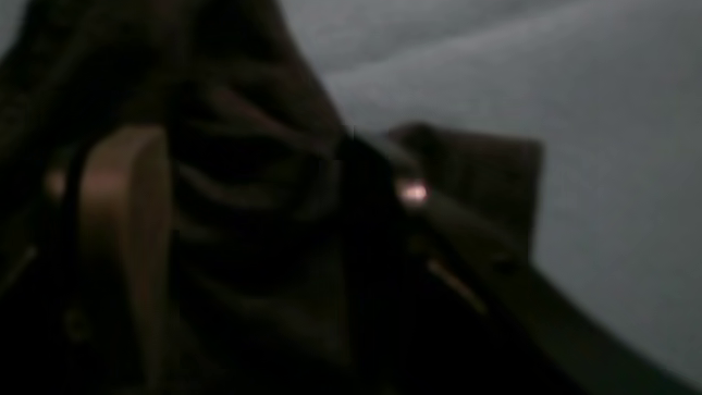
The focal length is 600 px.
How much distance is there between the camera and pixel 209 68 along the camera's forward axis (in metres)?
0.134

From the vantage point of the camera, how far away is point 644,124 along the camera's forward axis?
0.202m

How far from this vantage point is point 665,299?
186 millimetres

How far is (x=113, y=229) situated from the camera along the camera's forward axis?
3.07 inches

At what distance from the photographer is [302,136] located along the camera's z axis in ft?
0.419

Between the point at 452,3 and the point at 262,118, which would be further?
the point at 452,3

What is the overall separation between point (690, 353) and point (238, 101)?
0.144 metres

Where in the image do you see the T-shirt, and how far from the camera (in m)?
(207, 28), 0.140 m

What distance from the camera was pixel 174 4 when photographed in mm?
126

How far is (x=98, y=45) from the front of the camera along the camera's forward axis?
0.114 m

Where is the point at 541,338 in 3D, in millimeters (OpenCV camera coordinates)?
(20, 15, 69)

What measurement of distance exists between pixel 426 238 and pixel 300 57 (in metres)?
0.096

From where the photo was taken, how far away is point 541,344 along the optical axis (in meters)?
0.068

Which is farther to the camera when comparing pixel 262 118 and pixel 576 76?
pixel 576 76

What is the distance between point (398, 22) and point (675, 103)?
0.090 metres

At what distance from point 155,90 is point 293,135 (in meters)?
0.031

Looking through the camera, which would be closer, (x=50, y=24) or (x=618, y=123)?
(x=50, y=24)

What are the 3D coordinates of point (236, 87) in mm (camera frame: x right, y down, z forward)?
(-27, -25, 135)
